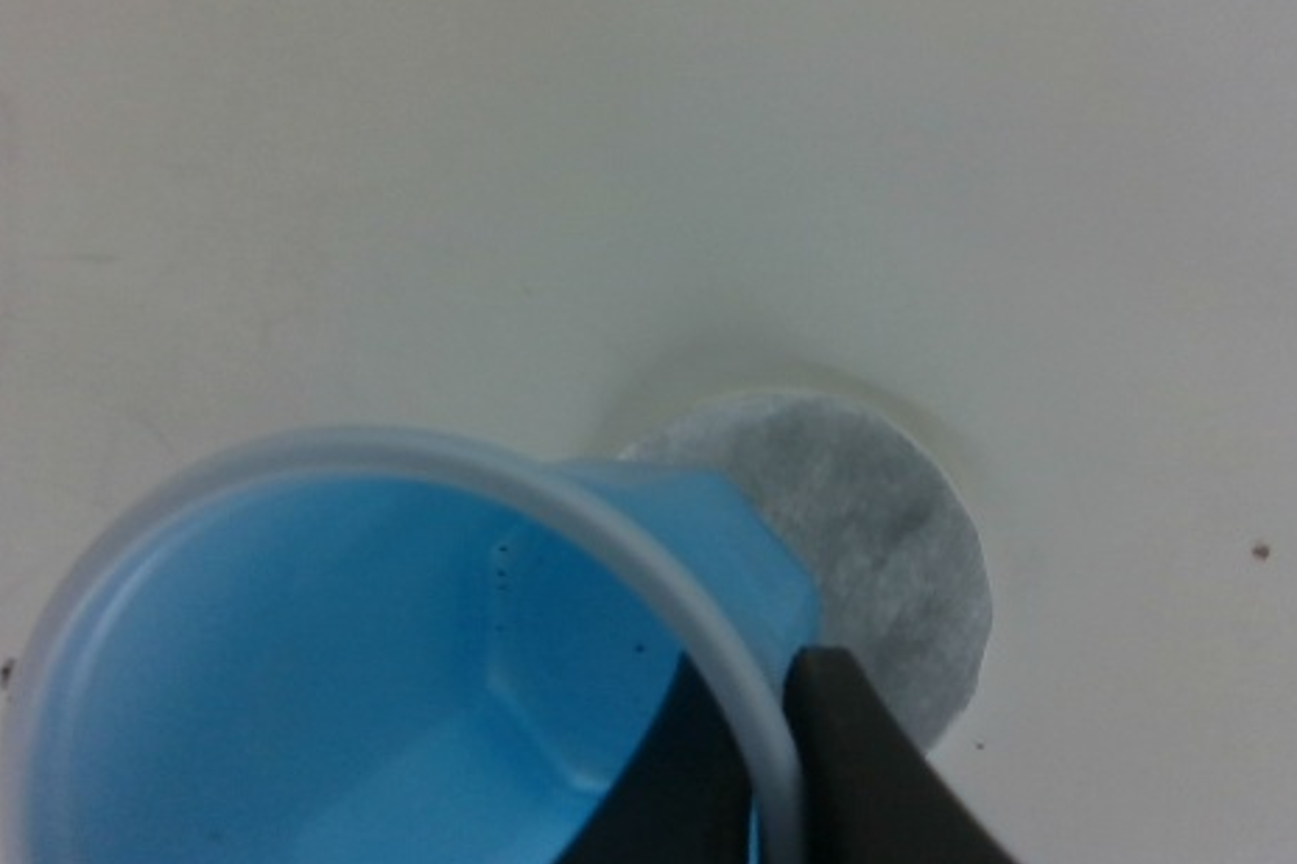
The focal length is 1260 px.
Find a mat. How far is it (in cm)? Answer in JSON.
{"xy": [879, 552], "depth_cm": 25.8}
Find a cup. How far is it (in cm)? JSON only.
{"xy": [361, 700], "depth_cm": 16.4}
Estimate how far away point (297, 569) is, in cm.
15.8
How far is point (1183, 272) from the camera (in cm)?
25.3
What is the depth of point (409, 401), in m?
0.267
